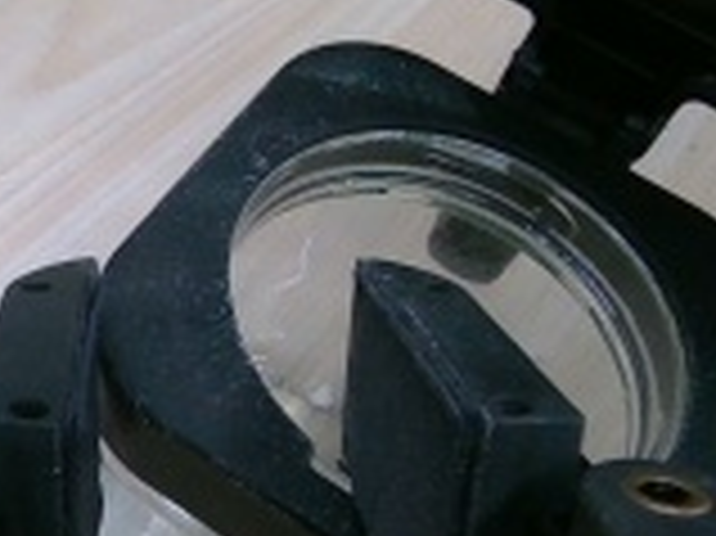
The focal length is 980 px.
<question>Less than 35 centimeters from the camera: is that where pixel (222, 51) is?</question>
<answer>Yep</answer>
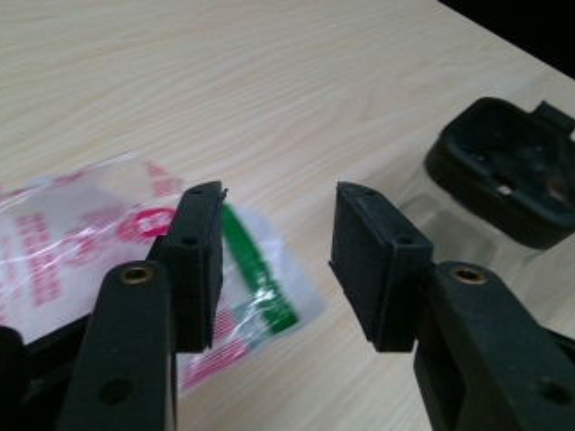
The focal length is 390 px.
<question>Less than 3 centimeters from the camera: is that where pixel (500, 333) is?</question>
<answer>Nope</answer>
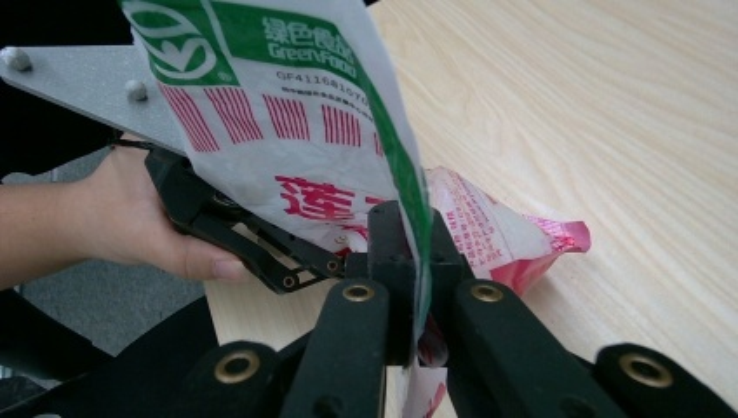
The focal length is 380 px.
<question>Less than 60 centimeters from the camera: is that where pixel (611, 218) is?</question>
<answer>Yep</answer>
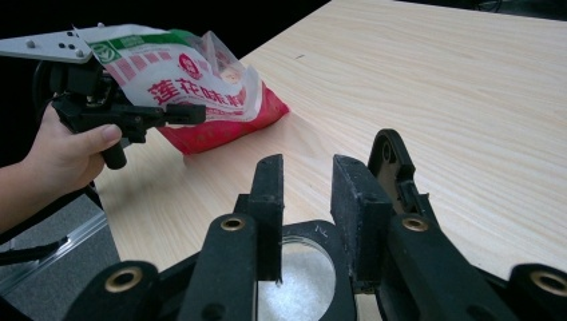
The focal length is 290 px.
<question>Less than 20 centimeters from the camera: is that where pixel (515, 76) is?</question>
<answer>Nope</answer>
